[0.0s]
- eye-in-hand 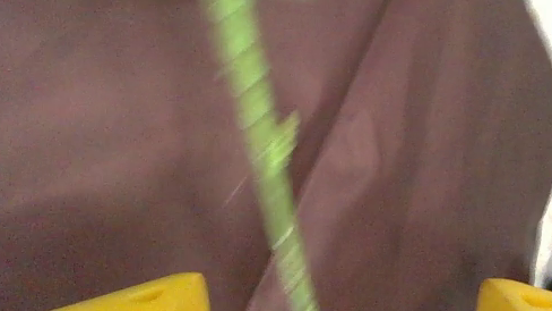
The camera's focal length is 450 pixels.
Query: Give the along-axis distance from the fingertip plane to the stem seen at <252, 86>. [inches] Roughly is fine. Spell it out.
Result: Four inches
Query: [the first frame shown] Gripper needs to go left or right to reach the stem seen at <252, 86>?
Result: Left
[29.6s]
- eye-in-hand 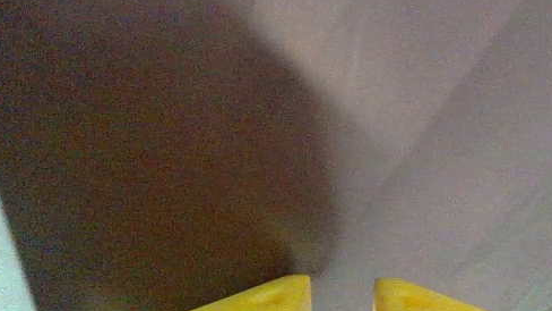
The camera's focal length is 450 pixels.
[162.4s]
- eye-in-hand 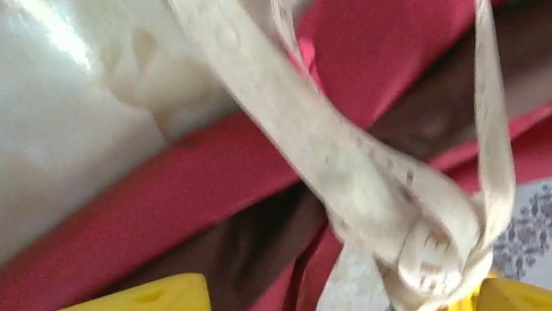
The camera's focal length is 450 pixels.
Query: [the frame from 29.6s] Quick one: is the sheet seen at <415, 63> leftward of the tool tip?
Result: No
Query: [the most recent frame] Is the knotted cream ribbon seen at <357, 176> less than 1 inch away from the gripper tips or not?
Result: No
